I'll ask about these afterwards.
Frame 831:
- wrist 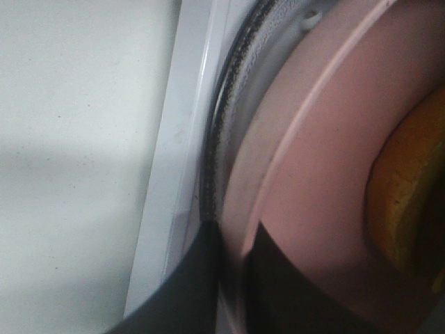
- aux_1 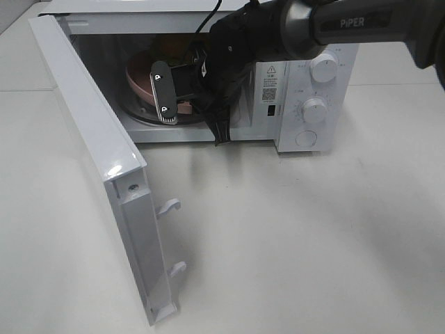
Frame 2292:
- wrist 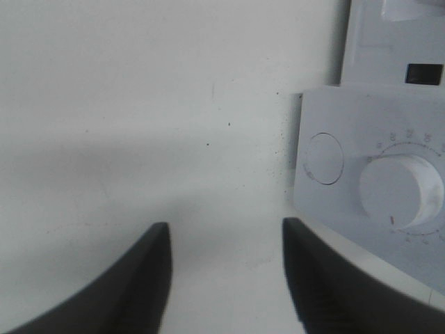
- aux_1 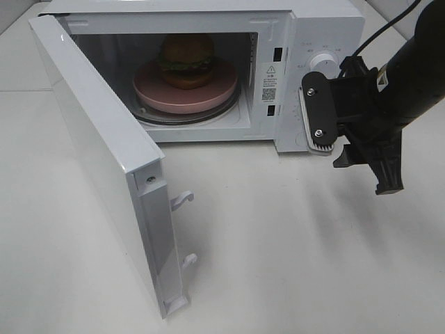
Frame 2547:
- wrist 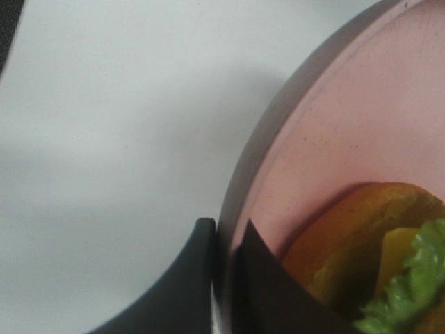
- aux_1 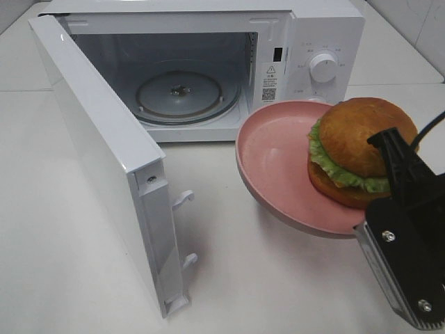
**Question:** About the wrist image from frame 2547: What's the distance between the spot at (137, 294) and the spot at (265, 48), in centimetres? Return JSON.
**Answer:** {"estimate_cm": 20.5}

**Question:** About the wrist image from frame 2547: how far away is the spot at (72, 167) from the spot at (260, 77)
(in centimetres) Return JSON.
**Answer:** {"estimate_cm": 14.8}

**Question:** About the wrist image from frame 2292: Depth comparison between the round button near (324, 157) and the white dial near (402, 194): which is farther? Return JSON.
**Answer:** {"estimate": "round button"}

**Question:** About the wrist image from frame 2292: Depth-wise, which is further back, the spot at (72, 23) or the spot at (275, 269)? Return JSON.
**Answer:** {"estimate": "spot at (275, 269)"}

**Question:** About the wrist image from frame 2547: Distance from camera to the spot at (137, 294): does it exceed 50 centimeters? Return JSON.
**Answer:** {"estimate": false}

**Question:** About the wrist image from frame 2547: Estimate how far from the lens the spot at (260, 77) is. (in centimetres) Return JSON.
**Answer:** {"estimate_cm": 26.7}

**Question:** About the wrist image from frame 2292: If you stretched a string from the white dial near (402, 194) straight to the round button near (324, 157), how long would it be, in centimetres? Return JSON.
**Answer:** {"estimate_cm": 7.0}

